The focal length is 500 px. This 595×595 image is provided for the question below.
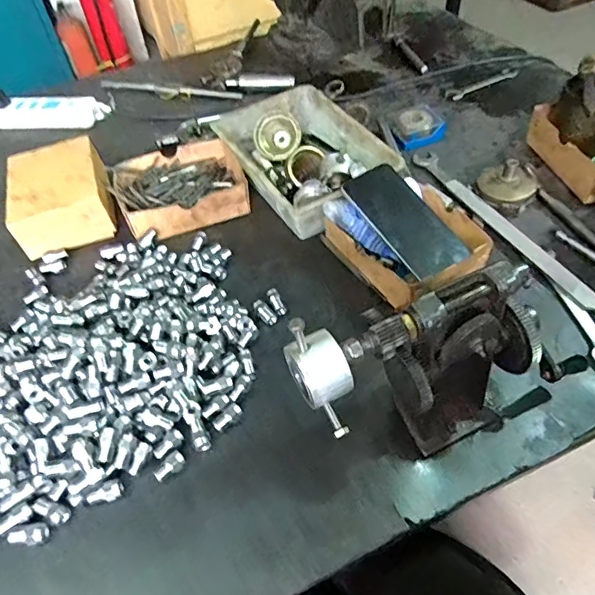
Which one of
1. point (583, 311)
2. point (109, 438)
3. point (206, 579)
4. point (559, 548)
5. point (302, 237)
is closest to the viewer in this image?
point (206, 579)

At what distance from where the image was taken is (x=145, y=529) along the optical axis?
1.437 feet

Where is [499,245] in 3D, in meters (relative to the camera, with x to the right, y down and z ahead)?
(0.256, -0.067, 0.634)

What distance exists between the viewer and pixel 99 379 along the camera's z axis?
466 millimetres

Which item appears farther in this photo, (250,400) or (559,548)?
(559,548)

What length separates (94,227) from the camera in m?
0.663

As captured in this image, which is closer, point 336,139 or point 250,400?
point 250,400

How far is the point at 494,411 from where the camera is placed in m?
0.489

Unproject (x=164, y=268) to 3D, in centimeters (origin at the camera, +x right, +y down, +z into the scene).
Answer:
(-16.5, -3.6, 62.1)

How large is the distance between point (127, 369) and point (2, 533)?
169 millimetres

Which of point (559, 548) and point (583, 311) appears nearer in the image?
point (583, 311)

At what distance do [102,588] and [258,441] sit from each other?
0.566 feet

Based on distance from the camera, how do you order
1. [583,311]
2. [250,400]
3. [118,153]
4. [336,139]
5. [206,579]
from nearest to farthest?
[206,579] → [250,400] → [583,311] → [336,139] → [118,153]

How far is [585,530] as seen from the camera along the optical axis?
3.168ft

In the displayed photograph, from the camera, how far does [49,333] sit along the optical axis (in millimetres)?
516

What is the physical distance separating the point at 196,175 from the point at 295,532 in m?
0.499

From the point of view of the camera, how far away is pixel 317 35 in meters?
0.958

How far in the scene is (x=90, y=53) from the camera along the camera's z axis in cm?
212.8

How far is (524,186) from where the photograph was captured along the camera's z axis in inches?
26.09

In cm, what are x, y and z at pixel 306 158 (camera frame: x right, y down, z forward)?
(1.2, -19.1, 68.6)

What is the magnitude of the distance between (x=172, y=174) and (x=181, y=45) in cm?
162.2

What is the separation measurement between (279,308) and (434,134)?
40.3cm

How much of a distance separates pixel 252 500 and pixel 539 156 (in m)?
0.637
